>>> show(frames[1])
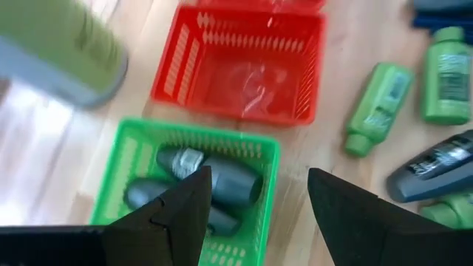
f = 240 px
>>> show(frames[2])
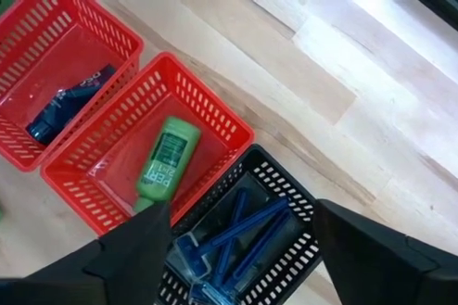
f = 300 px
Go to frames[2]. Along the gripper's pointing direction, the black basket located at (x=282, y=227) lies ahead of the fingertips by 17.0 cm.
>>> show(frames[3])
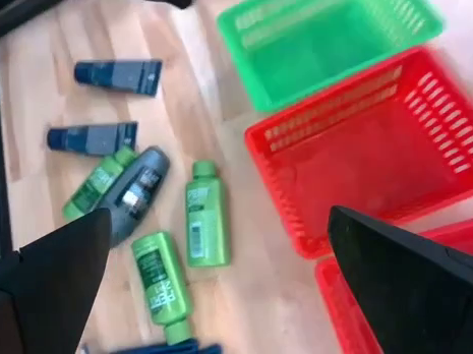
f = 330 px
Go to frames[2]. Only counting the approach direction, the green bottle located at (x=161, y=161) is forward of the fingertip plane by 17.1 cm.
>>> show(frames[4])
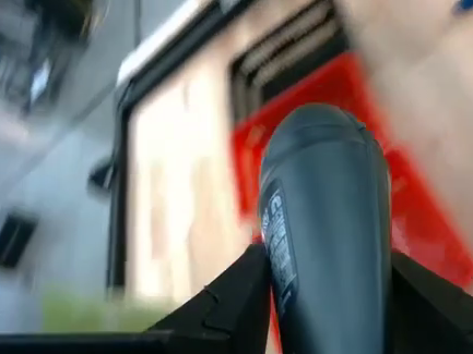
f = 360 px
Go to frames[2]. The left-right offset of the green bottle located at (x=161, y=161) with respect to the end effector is 6.5 cm to the left.
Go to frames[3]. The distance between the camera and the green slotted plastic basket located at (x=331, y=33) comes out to 33.0 cm.
